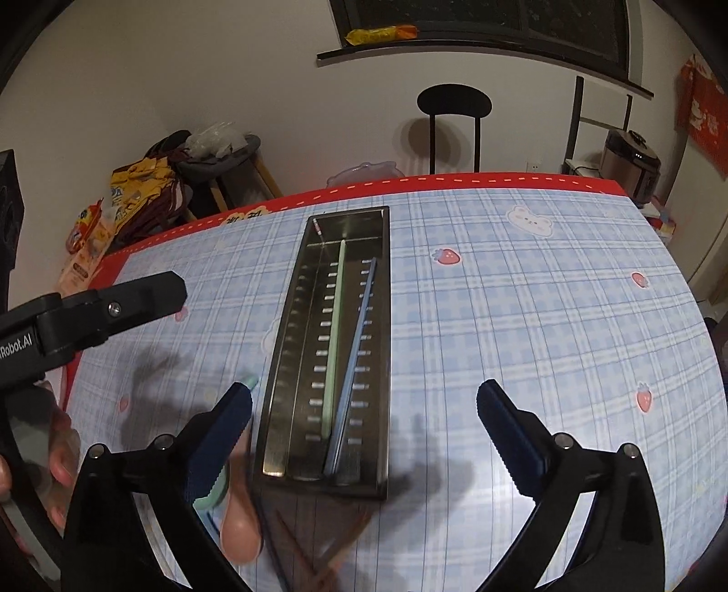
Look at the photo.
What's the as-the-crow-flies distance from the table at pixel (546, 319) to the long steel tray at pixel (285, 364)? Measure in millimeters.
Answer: About 250 millimeters.
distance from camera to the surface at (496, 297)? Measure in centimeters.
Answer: It's 25.9 centimeters away.
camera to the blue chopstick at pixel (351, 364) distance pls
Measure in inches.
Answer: Estimated at 9.6 inches.
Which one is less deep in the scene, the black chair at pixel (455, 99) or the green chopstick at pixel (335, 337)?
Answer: Closer: the green chopstick
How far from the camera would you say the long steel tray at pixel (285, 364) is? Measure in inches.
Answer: Roughly 9.0 inches.
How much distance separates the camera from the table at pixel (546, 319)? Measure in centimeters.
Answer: Roughly 23.3 centimeters from the viewpoint.
